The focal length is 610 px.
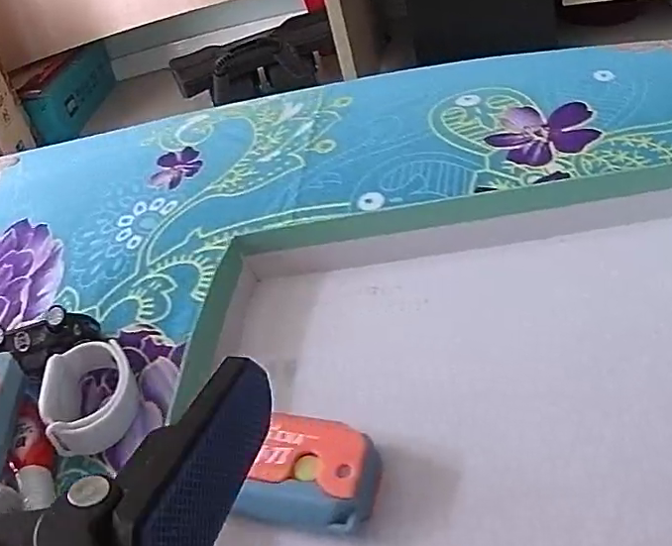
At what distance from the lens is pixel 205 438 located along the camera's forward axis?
0.311 ft

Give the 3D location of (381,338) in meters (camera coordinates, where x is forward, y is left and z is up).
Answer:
(0.267, -0.019, -0.029)

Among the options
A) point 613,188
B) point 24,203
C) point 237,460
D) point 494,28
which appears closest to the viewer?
point 237,460

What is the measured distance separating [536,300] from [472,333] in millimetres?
32

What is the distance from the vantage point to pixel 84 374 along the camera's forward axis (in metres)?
0.304

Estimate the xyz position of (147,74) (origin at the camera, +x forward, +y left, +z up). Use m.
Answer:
(1.757, 0.611, 0.581)

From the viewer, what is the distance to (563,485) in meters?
0.192

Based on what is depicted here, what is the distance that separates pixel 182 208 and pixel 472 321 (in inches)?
8.23

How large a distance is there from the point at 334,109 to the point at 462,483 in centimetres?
27.9

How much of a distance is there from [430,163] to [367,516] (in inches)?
8.15

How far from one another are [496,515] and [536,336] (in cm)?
8.1

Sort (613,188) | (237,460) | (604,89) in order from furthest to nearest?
1. (604,89)
2. (613,188)
3. (237,460)

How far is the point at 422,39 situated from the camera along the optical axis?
4.081ft

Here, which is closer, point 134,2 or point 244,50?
point 244,50

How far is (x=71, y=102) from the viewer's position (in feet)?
5.233

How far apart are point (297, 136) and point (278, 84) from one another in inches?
33.30

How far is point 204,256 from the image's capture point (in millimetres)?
347

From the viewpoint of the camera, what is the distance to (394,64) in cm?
136.2

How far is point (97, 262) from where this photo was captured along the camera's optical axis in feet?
1.217

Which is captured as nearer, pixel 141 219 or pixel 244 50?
pixel 141 219

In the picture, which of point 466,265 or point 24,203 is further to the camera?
point 24,203

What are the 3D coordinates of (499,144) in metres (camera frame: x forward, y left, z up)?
(0.337, -0.094, 0.075)

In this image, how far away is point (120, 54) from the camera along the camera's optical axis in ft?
5.675
